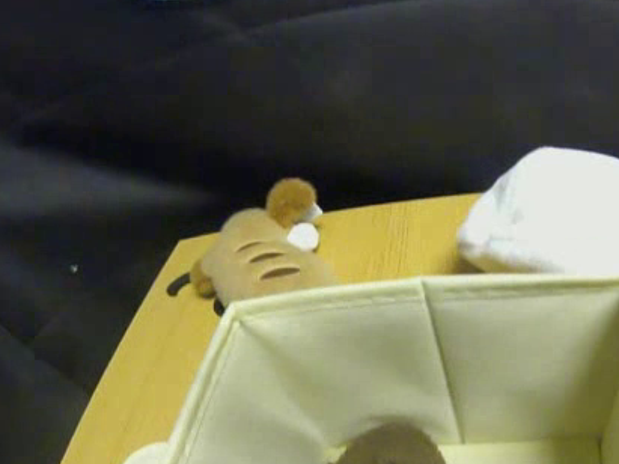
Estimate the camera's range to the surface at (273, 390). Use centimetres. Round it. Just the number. 24
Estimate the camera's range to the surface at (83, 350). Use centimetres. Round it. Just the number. 76
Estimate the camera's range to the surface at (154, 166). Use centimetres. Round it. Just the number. 63
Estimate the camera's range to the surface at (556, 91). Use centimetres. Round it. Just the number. 49
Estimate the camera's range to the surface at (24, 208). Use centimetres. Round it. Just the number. 67
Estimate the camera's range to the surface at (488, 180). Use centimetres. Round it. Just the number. 57
